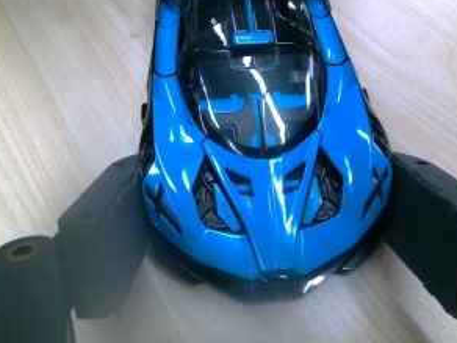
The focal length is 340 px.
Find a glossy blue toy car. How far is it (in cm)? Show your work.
Pixel: (265, 165)
Opposite edges: (143, 132), (384, 132)
Size in pixels = 384 - 143 = 241 px
Actual size ≈ 6.0 cm
Depth = focal length × actual size / size in pixels = 340 × 6.0 / 241 = 8.5 cm
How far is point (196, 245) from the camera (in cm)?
8.3
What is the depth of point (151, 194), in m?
0.077
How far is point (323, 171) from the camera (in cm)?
8.9
